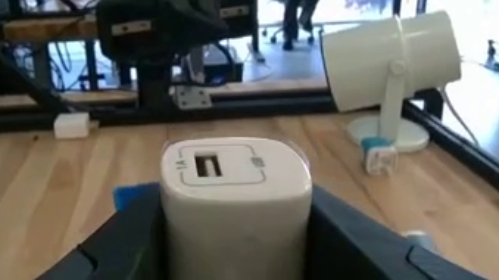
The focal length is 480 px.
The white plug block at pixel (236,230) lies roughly 2.0 centimeters from the fingertips.
